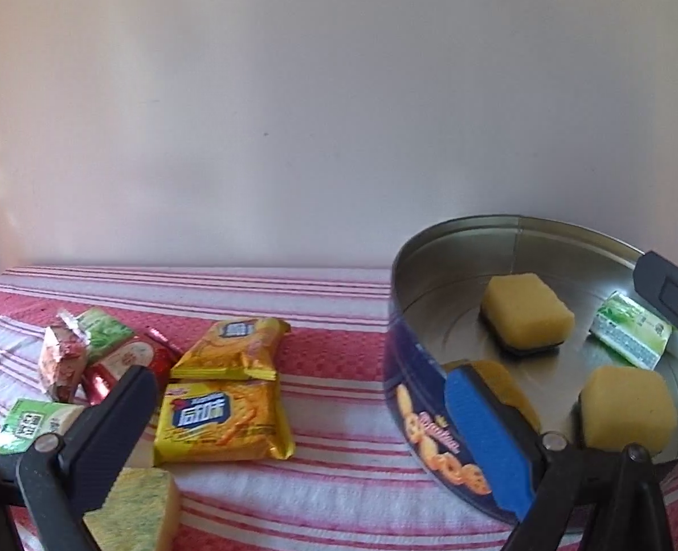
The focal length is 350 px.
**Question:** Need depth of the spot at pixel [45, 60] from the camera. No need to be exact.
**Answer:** 25 centimetres

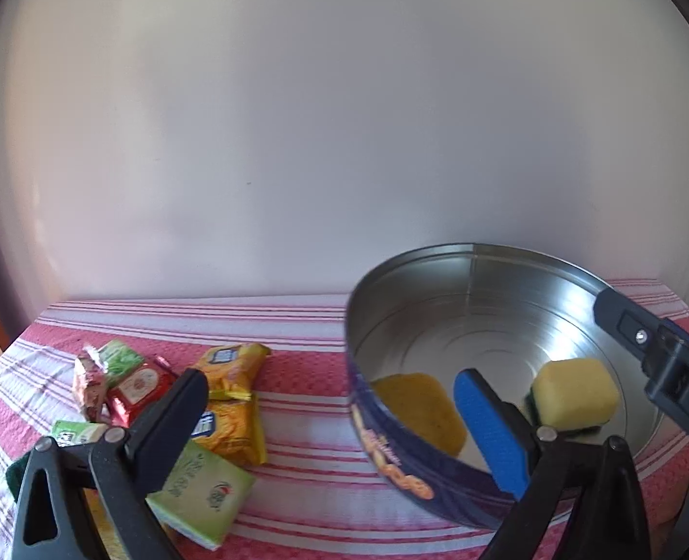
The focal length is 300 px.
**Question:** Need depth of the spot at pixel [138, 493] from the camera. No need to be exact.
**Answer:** 4 centimetres

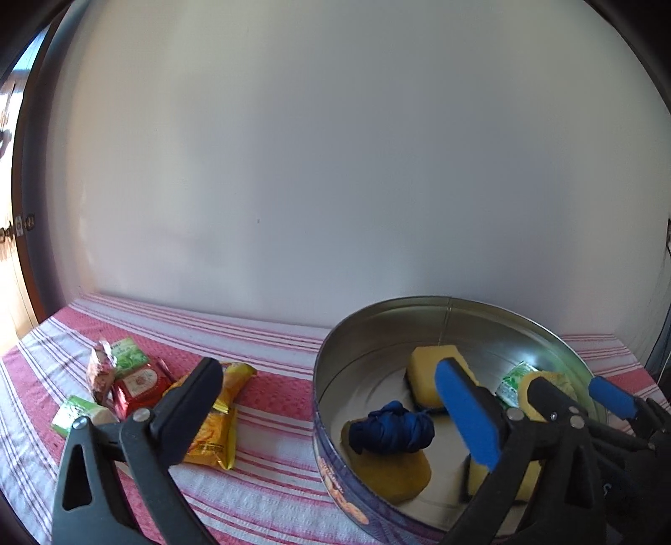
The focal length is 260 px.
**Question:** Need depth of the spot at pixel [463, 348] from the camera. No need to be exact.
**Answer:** 28 centimetres

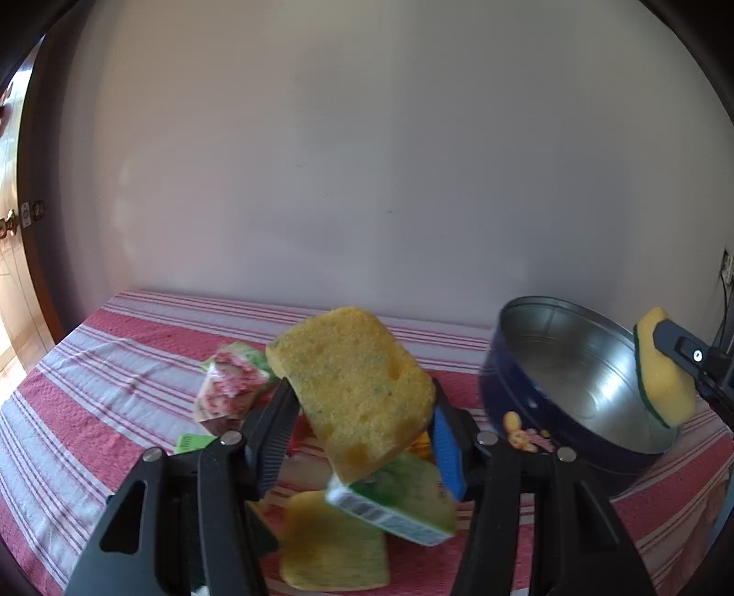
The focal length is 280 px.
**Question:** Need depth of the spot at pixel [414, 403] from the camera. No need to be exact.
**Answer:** 10 centimetres

